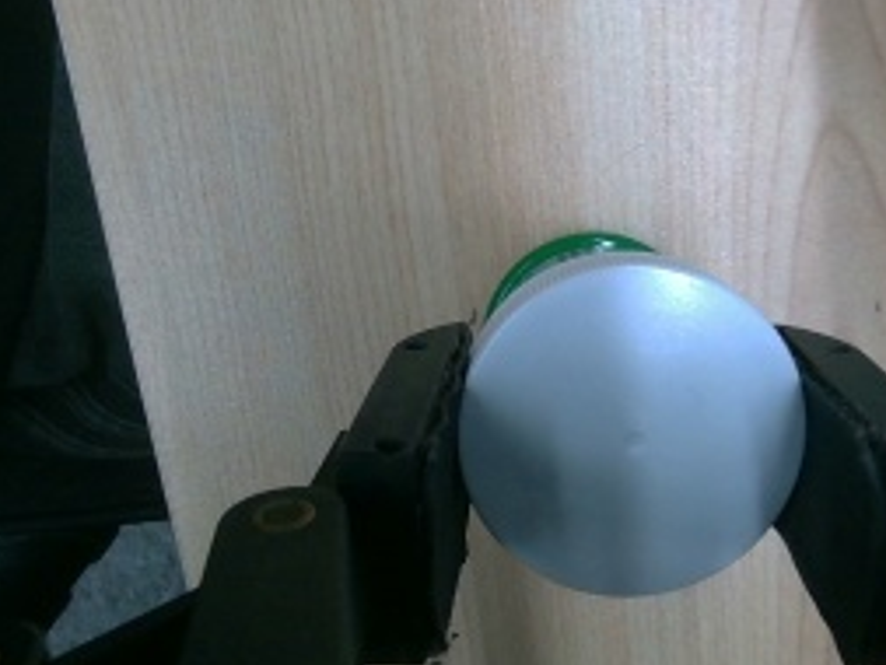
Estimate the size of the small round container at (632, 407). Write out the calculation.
Actual span ≈ 3.9 cm
Edges: (475, 354), (786, 500)
Apparent span = √((786 − 475)² + (500 − 354)²) = 344 px
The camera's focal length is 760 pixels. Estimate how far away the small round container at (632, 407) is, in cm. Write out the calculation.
Depth = focal length × actual span / apparent span = 760 × 3.9 / 344 = 8.6 cm
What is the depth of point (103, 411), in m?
0.252
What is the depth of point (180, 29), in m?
0.132
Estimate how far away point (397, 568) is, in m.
0.074
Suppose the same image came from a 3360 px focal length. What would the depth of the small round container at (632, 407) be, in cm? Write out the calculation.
Depth = focal length × actual span / apparent span = 3360 × 3.9 / 344 = 38.1 cm
